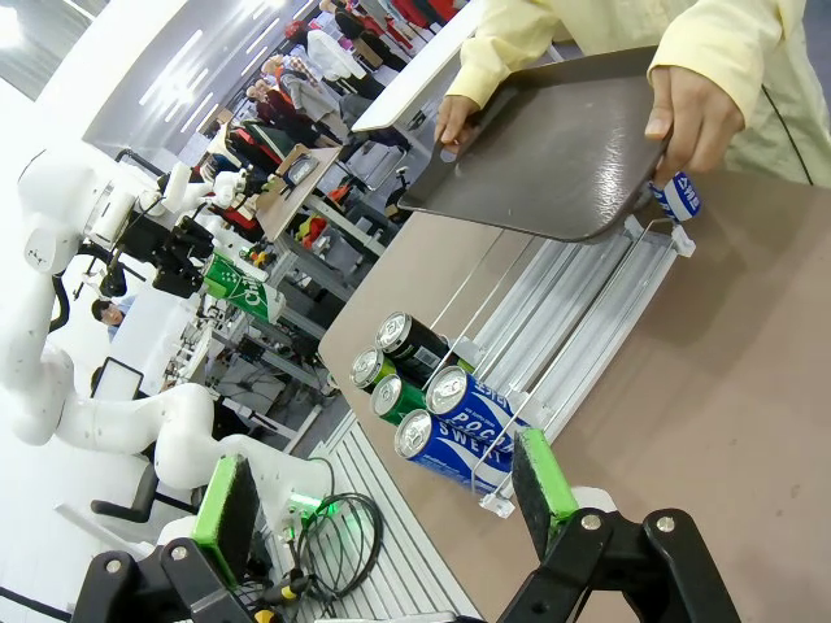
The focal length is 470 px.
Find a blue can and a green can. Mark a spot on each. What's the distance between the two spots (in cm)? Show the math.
Blue can: at (679, 200), depth ≈ 48.4 cm
Green can: at (370, 366), depth ≈ 57.1 cm
Difference across the image ≈ 41.5 cm
Depth difference = 57.1 - 48.4 = 8.7 cm
Total distance = √(difference across the image² + depth difference²) = √(41.5² + 8.7²) = 42.4 cm
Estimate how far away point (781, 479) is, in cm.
29.0
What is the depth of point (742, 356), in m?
0.375
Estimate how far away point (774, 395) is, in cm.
33.0
